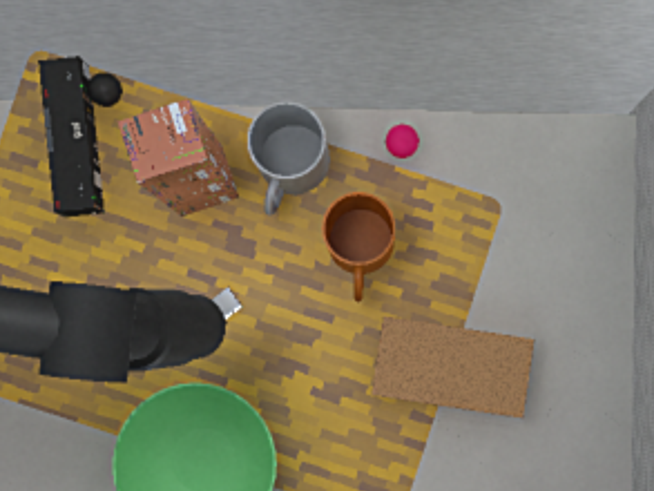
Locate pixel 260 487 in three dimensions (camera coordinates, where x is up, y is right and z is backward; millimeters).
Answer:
(-278, -77, -1073)

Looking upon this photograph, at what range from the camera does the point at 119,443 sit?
1063mm

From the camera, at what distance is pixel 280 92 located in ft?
7.010

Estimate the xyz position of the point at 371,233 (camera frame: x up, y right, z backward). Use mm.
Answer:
(14, 54, -1131)

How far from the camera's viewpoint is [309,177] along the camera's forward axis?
1.077m

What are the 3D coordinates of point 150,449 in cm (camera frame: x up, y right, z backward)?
(-23.8, -20.6, -110.2)

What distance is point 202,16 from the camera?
2.169m

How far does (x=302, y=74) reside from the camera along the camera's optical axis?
213.9 centimetres

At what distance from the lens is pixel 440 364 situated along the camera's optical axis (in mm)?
1073

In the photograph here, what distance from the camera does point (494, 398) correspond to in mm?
1064

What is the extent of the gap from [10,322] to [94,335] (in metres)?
0.058

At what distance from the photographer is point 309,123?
44.18 inches

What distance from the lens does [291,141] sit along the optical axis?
3.775 ft
